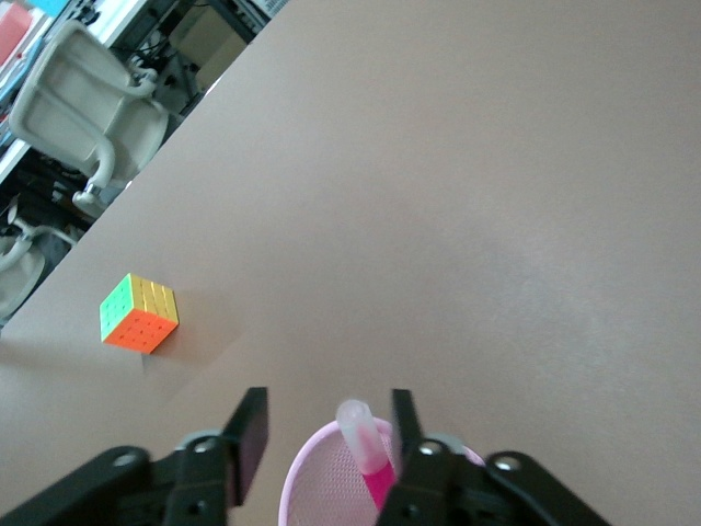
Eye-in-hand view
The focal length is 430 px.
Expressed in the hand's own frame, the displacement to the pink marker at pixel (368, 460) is 17mm to the right, 25mm down and 22mm forward.
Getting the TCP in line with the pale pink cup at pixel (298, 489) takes 18mm to the left and 57mm down.
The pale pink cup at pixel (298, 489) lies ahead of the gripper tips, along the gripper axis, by 50mm.
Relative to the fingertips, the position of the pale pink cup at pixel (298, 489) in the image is lower.
